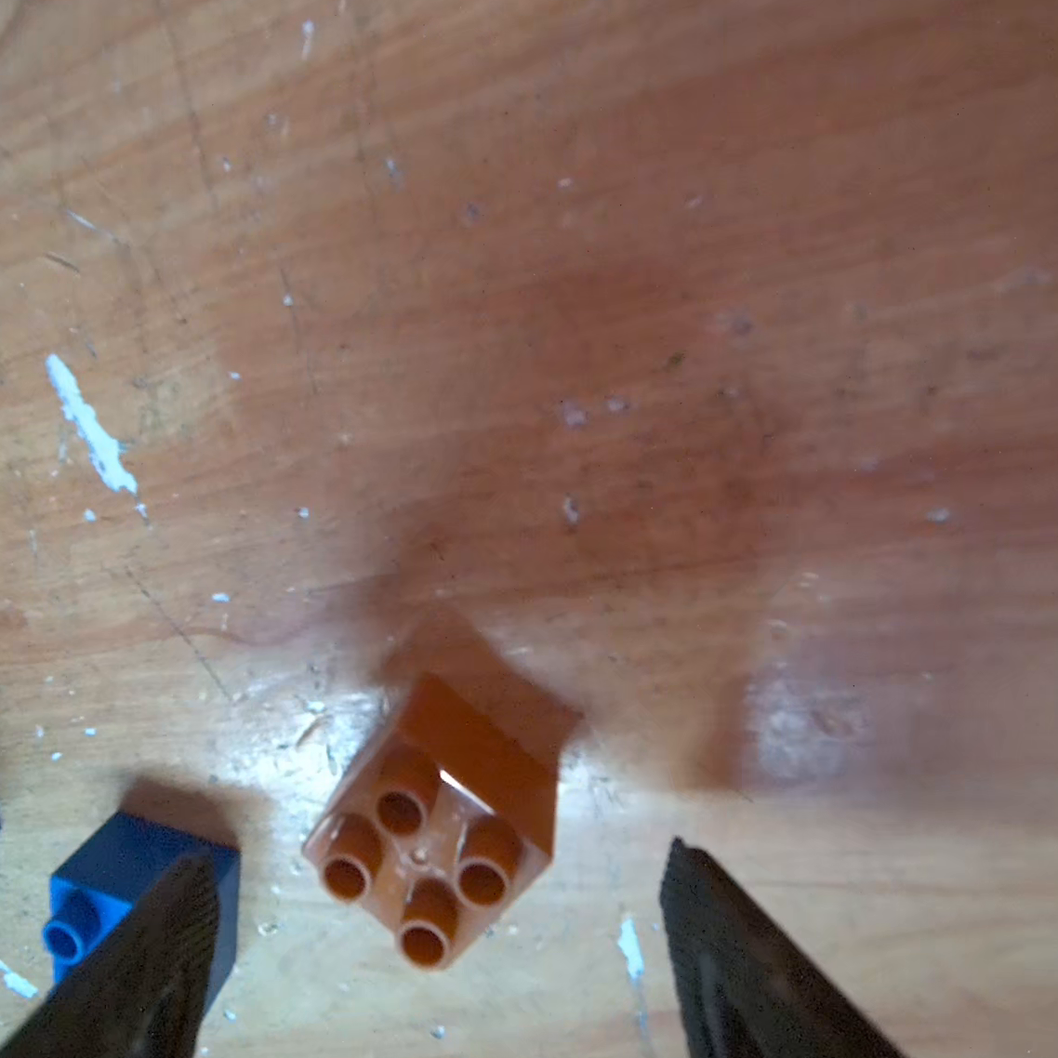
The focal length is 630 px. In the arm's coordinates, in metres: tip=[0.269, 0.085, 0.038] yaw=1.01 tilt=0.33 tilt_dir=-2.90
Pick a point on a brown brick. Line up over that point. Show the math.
Brown brick: at (429, 825)
Where the gripper would land: (451, 865)
Gap right in the picture ≈ -0.003 m
Gap up in the picture ≈ 0.005 m
Picture right, in the arm's axes = (cos(yaw), sin(yaw)) = (cos(1.01), sin(1.01)) = (0.532, 0.847)
Picture up, in the arm's axes = (-sin(yaw), cos(yaw)) = (-0.847, 0.532)
Move = gap right · picture right + gap up · picture up = -0.003 · (0.532, 0.847) + 0.005 · (-0.847, 0.532) = (-0.006, 0.000) m
New position = tip + move = (0.269, 0.085) + (-0.006, 0.000) = (0.263, 0.085) m
Distance to move = √((-0.006)² + 0.000²) = 0.006 m
Lined up already (within 0.02 m)? 0.006 < 0.02, so yes
